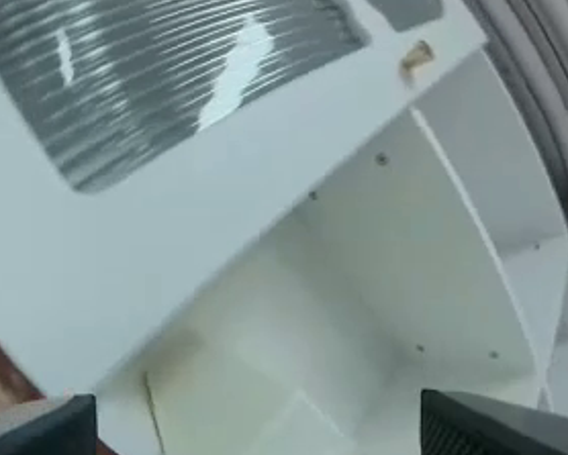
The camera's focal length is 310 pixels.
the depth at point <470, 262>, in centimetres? Somewhere near 32 centimetres.
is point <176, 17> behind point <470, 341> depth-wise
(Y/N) N.
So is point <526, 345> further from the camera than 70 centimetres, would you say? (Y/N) N.
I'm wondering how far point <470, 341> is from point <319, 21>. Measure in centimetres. About 44 centimetres.
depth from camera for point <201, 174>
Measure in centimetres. That's 14 centimetres.
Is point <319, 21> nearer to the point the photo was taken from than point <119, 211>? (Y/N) N.
